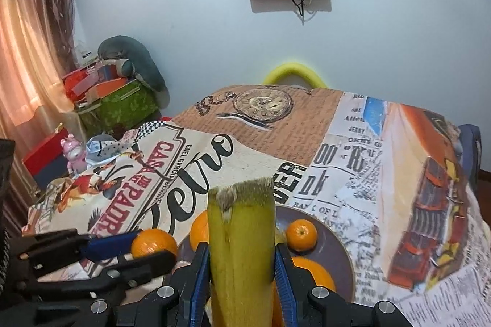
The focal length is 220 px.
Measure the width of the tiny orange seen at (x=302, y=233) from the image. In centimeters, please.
3.3 cm
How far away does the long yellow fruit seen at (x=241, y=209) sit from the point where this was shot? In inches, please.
3.8 in
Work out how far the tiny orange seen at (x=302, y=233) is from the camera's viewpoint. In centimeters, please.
22.2 cm
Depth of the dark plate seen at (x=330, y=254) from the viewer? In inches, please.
8.4 in
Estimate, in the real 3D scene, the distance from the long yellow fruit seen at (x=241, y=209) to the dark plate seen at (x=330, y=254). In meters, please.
0.159 m
